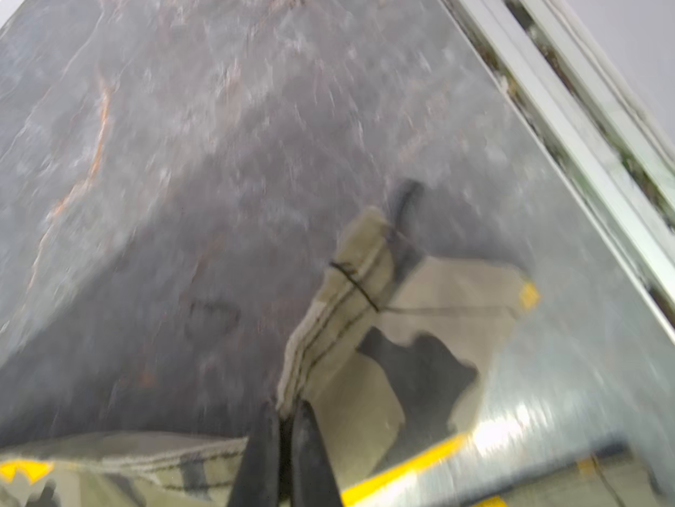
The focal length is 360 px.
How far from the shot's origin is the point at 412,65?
0.223 m

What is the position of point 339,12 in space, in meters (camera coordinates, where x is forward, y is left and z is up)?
(0.223, -0.001, 0.145)

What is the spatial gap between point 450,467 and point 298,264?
14.9 centimetres

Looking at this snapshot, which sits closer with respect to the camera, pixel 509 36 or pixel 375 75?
pixel 375 75

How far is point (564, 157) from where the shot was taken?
24.3 centimetres

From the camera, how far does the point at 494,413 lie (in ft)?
0.803

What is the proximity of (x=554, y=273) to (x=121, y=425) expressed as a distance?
325mm

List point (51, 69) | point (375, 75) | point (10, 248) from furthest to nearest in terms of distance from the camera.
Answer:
point (10, 248)
point (51, 69)
point (375, 75)

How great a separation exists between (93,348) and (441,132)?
0.303 metres

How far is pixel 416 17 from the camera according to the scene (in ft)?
0.719

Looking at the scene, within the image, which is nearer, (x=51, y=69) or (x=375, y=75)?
(x=375, y=75)

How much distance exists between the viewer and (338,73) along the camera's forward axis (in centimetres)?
22.9

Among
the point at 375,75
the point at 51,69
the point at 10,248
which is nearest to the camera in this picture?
the point at 375,75

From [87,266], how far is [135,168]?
0.088 m

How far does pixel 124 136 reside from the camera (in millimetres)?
253

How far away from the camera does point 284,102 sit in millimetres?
235

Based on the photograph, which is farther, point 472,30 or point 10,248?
point 10,248

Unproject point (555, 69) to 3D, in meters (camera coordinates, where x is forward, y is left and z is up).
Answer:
(0.265, -0.146, 0.120)

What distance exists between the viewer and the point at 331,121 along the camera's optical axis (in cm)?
23.3

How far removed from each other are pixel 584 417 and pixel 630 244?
9.8 centimetres

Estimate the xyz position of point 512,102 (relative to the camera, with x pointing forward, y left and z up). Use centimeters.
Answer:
(22.0, -9.9, 8.2)

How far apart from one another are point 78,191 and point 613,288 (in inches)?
14.39

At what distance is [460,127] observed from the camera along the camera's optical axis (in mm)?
225
